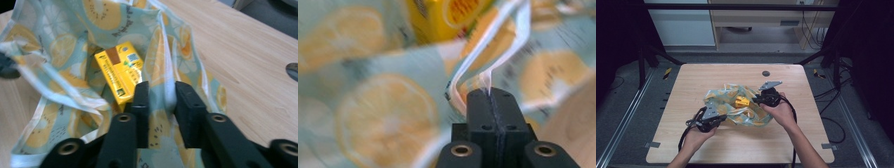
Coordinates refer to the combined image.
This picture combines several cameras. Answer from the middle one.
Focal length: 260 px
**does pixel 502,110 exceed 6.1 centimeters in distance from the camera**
Yes

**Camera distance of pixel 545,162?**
6.4 centimeters

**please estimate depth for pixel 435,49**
14.1 centimeters

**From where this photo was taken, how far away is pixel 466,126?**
8.8 centimeters

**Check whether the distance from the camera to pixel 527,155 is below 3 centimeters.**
No

